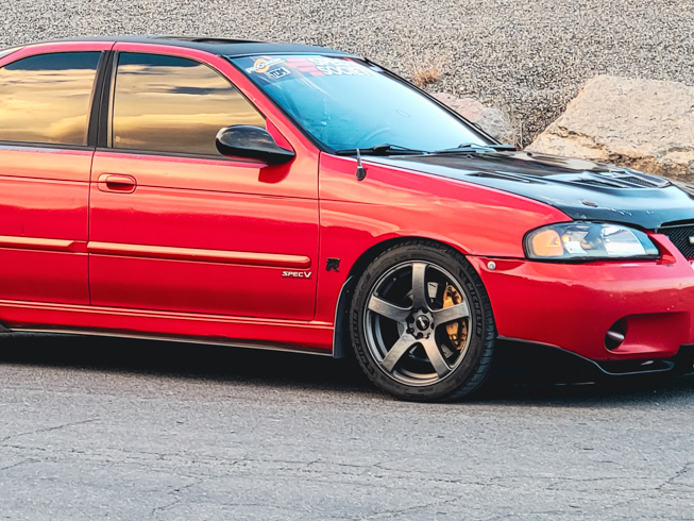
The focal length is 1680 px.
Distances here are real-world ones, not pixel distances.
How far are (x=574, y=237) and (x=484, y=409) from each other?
2.82 ft

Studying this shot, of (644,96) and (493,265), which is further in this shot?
(644,96)

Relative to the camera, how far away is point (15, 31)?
18.8 m

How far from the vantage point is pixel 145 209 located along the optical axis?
317 inches

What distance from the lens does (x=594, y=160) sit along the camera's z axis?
1206 centimetres

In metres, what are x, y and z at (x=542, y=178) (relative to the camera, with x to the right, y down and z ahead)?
(0.90, -0.38, 7.78)

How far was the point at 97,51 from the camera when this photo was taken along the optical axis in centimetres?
850

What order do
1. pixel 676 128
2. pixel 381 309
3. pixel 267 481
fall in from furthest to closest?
pixel 676 128, pixel 381 309, pixel 267 481

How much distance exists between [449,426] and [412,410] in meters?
0.36

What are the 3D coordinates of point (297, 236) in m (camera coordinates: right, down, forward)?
(-0.23, -0.11, 7.70)

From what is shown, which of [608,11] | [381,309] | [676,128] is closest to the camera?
[381,309]

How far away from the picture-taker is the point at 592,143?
1203 centimetres

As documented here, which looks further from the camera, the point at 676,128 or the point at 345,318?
the point at 676,128

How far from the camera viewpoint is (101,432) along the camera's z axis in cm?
712

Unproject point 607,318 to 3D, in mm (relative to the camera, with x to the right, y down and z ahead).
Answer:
(1107, 246, 7239)

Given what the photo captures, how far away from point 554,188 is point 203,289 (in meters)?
1.70

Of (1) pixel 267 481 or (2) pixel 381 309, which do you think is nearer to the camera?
(1) pixel 267 481

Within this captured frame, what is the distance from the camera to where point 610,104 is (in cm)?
1243

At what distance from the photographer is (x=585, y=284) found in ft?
23.6

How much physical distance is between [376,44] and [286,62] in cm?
805

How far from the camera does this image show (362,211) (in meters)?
7.57

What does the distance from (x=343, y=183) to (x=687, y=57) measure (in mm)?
8078

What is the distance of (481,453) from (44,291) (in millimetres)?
2731
